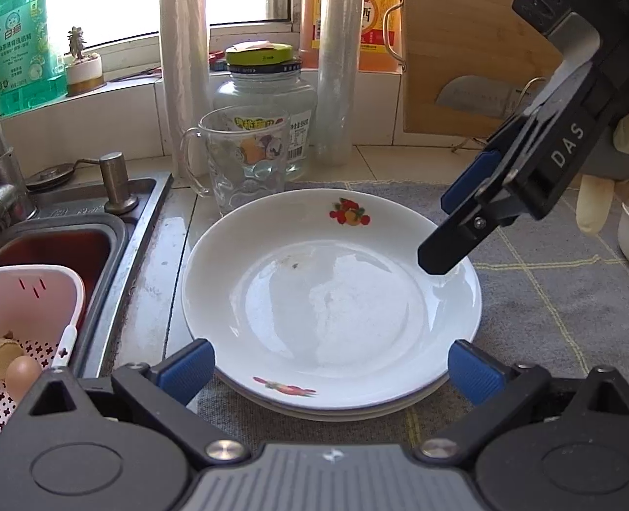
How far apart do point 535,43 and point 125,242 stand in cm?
56.5

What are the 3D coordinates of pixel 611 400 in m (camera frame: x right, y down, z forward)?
(0.073, 0.037, 0.063)

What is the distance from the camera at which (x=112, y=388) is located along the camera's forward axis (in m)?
0.082

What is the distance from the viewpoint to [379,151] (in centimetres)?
48.6

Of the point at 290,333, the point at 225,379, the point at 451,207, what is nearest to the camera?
the point at 225,379

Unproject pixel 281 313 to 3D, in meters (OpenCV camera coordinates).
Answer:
(-0.020, 0.036, 0.224)

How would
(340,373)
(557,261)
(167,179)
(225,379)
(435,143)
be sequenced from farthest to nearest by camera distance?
(435,143), (167,179), (557,261), (340,373), (225,379)

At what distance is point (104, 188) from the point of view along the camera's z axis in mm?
388

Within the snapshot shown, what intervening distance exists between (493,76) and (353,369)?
1.320 feet

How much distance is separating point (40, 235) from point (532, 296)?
1.660ft

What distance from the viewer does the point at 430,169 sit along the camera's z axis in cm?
44.3

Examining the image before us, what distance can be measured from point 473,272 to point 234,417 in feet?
0.536

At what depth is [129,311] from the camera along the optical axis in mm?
247

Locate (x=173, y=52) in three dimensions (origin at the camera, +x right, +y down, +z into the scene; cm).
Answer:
(-15.1, -21.4, 32.4)

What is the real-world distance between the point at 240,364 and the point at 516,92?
44.9 centimetres

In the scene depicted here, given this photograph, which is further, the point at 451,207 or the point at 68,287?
the point at 68,287

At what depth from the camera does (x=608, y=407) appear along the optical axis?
0.207 ft

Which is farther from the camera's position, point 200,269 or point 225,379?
point 200,269

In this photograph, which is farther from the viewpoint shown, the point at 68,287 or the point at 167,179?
the point at 167,179

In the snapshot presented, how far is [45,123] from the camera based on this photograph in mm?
398

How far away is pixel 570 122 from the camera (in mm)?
104

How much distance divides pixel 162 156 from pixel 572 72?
0.481 m

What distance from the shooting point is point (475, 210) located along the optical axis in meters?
0.143
